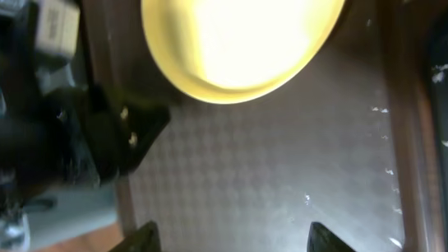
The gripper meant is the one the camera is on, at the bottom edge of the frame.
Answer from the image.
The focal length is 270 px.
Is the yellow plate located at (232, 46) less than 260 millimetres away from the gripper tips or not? Yep.
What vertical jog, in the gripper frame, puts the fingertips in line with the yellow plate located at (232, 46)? Up by 54 millimetres.
